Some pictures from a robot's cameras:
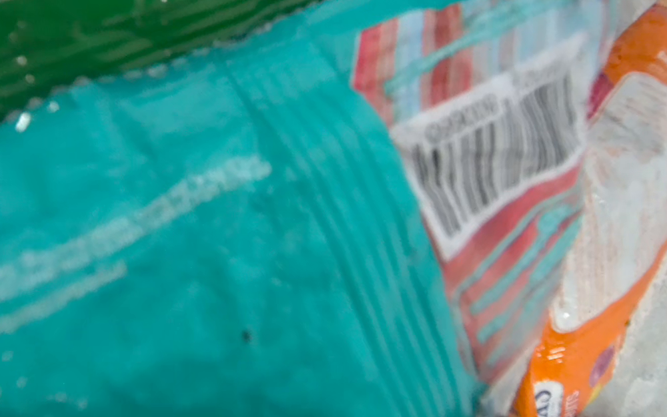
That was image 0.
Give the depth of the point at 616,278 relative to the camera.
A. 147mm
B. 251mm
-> A. 147mm
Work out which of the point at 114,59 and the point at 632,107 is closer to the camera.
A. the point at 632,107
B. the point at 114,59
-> B. the point at 114,59
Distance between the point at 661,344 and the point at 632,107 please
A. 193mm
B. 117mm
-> A. 193mm
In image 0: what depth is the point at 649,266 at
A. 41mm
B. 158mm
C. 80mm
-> B. 158mm
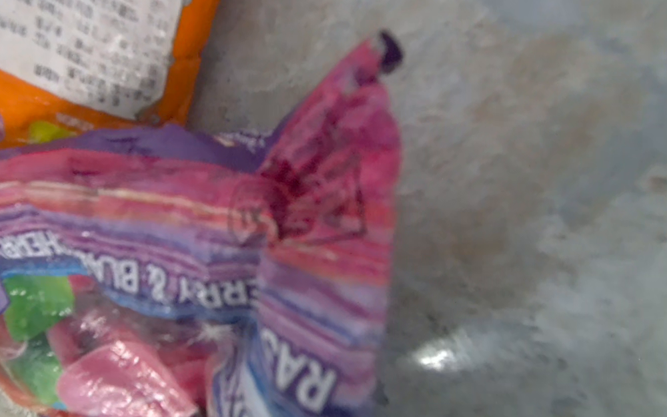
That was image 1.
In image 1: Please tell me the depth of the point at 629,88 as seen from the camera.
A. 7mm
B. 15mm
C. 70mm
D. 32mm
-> C. 70mm
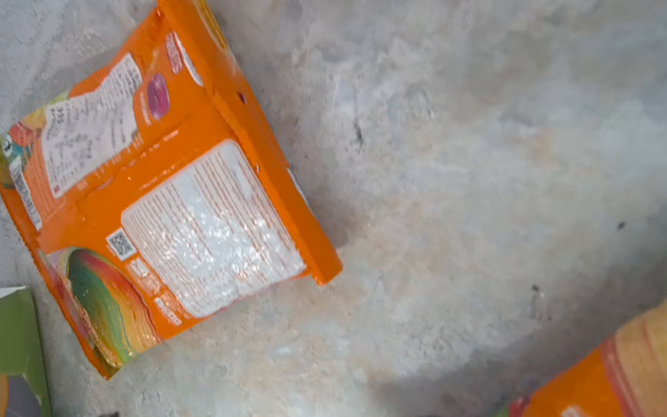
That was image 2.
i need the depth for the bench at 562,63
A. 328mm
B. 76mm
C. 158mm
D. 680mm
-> C. 158mm
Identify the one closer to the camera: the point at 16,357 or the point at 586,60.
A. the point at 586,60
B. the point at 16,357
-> A. the point at 586,60
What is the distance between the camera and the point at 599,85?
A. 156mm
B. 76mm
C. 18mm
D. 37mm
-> A. 156mm
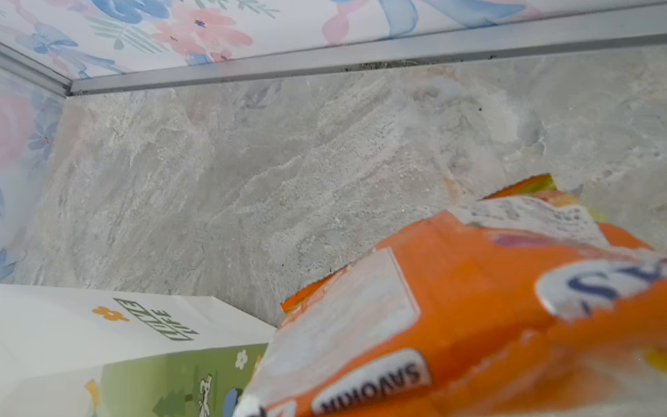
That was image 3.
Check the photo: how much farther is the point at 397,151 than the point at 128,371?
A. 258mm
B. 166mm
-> B. 166mm
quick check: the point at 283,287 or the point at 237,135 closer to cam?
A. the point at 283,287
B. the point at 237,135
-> A. the point at 283,287
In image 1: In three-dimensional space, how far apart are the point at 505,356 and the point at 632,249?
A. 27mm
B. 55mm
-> A. 27mm
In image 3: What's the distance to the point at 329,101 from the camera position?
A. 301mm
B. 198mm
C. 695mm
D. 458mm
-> D. 458mm
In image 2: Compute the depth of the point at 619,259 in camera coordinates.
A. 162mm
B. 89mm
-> A. 162mm
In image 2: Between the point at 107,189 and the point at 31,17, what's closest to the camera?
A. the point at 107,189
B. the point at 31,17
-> A. the point at 107,189
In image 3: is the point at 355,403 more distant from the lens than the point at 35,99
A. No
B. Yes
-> A. No
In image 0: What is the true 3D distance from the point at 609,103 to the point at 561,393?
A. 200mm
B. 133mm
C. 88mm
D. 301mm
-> C. 88mm
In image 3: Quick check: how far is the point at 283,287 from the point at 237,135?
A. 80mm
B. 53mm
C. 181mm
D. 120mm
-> C. 181mm
